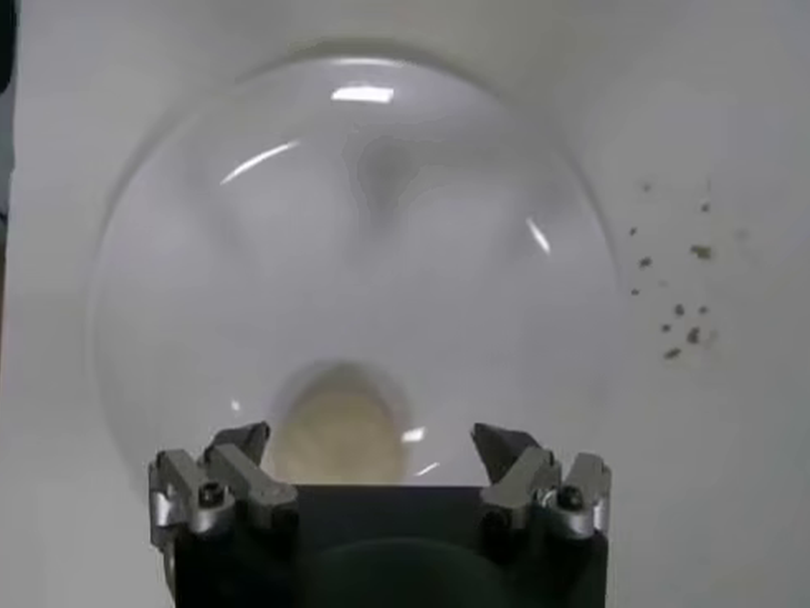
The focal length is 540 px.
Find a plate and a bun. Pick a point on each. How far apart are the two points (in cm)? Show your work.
Plate: at (144, 250), depth: about 31.2 cm
Bun: at (341, 428), depth: about 34.3 cm
Gap in the image plane: about 15.8 cm
Depth gap = 34.3 - 31.2 = 3.1 cm
Straight-line distance = sqrt(gap in the image plane^2 + depth gap^2) = sqrt(15.8^2 + 3.1^2) = 16.1 cm
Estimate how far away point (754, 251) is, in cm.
36.4
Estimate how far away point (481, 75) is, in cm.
34.5
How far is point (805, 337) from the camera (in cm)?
36.9
